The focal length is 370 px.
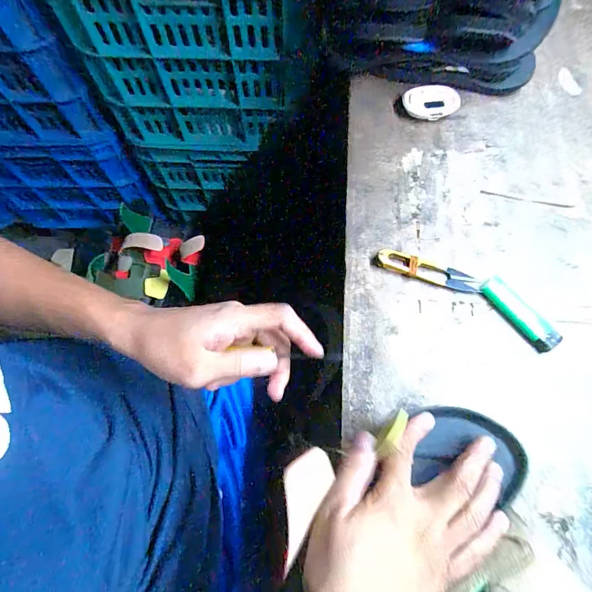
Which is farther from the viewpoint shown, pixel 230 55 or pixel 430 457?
pixel 230 55

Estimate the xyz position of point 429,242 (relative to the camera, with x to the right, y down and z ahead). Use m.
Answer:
(0.137, -0.055, 0.373)

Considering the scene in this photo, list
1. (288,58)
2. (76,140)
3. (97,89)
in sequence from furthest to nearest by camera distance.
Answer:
1. (76,140)
2. (97,89)
3. (288,58)

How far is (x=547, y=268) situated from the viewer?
0.364m

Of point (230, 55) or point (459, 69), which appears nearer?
point (459, 69)

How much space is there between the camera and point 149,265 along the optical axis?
0.767 m

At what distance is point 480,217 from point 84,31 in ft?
1.787

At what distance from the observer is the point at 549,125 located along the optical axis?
0.417m

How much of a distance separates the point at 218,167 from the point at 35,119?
303 mm

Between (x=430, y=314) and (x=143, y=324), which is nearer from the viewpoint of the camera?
(x=143, y=324)

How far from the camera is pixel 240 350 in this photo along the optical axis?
11.33 inches

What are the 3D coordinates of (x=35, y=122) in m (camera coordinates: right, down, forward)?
(-0.435, -0.290, 0.611)

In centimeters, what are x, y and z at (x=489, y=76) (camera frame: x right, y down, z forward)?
(21.6, -24.4, 40.7)

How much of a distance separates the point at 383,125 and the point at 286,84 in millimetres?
206

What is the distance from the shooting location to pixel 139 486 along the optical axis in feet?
1.103

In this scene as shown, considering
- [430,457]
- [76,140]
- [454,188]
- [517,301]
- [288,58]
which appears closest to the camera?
[430,457]

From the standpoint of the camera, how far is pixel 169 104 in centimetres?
58.6

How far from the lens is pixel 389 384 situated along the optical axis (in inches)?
12.89

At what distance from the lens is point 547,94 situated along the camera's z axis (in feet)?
1.407

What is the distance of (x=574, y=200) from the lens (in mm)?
387

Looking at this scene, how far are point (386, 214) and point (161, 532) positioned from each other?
387 millimetres

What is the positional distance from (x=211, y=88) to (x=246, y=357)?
0.467 meters

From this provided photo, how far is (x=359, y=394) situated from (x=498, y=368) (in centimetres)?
12.9
